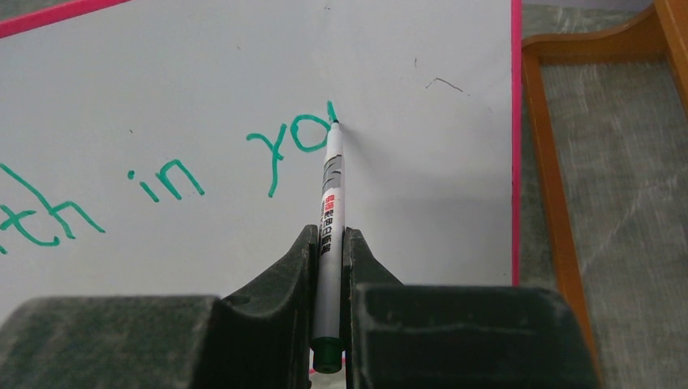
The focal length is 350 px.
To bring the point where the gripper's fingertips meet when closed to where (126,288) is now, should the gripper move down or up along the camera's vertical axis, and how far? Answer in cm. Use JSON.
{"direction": "down", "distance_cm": 4.3}

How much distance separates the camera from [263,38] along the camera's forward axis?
0.551 ft

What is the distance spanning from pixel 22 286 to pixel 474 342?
11.04 inches

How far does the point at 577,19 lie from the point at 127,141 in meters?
0.526

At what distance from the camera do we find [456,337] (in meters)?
0.032

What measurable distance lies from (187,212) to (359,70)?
0.128m

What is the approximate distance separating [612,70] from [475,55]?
13.46 inches

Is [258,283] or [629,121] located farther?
[629,121]

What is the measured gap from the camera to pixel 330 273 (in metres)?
0.113

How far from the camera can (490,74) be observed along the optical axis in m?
0.198

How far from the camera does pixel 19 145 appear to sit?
17.2cm

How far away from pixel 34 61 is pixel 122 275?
0.129 metres

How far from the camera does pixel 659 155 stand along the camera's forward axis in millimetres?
383

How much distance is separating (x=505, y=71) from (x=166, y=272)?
0.240m

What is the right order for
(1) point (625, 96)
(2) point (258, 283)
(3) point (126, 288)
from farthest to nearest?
1. (1) point (625, 96)
2. (3) point (126, 288)
3. (2) point (258, 283)

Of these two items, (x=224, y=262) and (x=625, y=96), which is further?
(x=625, y=96)

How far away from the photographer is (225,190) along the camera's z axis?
20.5 cm

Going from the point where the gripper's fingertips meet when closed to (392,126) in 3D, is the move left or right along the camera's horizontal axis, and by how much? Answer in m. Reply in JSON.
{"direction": "right", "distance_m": 0.030}

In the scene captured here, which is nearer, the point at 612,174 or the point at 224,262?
the point at 224,262

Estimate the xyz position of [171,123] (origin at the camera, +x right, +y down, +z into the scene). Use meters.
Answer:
(-0.092, -0.036, 0.180)

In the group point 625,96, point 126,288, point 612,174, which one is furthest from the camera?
point 625,96

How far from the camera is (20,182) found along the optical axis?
0.181 meters

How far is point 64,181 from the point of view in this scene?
0.185 metres

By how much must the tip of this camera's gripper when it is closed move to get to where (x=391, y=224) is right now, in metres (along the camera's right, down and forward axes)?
(0.033, 0.003, 0.091)

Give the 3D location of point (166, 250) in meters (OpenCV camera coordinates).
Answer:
(-0.115, 0.036, 0.218)

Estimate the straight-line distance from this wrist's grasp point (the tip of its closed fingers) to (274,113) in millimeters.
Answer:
80

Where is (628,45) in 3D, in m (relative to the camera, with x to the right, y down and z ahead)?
(0.315, -0.167, 0.395)
